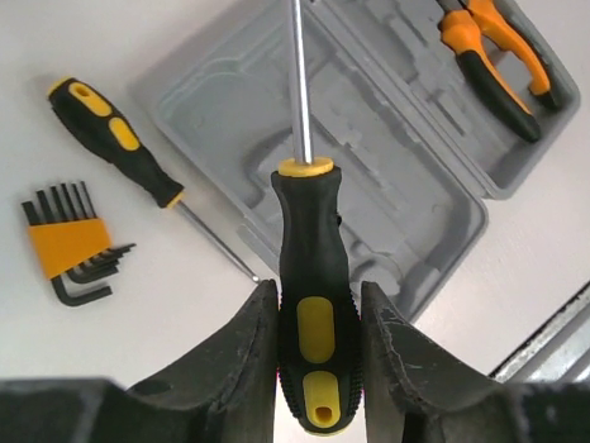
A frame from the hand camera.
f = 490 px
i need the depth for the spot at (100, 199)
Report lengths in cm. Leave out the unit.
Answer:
27.8
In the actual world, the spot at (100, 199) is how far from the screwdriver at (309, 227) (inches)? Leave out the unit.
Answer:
7.4
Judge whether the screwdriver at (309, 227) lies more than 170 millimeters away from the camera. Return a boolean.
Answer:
false
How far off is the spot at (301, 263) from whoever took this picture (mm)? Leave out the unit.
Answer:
128
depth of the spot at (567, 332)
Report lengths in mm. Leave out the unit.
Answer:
365
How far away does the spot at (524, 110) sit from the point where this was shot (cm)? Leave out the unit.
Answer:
34.0
